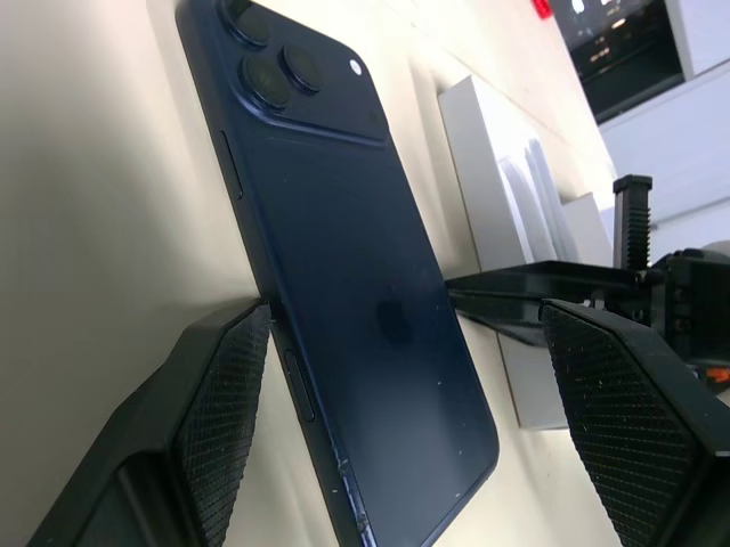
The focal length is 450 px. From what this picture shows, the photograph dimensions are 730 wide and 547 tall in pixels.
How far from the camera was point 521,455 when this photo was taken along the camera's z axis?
20.2 centimetres

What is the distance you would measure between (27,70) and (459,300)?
143mm

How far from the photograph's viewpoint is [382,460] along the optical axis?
0.370ft

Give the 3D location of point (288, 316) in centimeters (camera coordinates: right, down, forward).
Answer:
(-1.8, 0.9, 10.4)

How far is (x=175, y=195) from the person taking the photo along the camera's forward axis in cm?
10.4

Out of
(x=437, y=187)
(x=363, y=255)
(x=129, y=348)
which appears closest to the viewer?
(x=129, y=348)

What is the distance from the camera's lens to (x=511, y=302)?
0.536ft

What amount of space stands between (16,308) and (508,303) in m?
0.14

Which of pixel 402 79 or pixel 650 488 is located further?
pixel 402 79

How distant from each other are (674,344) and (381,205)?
0.11 meters

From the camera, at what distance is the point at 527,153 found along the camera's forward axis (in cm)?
28.6

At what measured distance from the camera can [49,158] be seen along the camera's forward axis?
0.09 m

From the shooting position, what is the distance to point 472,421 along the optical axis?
0.16 m

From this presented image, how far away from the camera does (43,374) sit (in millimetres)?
74

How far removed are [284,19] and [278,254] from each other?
0.08m

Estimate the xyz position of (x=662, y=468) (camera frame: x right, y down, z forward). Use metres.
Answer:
(0.041, 0.027, 0.062)

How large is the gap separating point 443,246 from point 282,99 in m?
0.10

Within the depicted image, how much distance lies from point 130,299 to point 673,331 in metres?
0.17

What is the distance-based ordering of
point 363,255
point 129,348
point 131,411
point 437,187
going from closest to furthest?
point 131,411 < point 129,348 < point 363,255 < point 437,187

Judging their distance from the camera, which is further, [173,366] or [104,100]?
[104,100]

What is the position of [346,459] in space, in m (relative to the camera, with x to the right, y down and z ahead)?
(-0.005, 0.043, 0.104)

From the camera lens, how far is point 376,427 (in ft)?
0.38

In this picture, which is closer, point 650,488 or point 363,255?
point 650,488
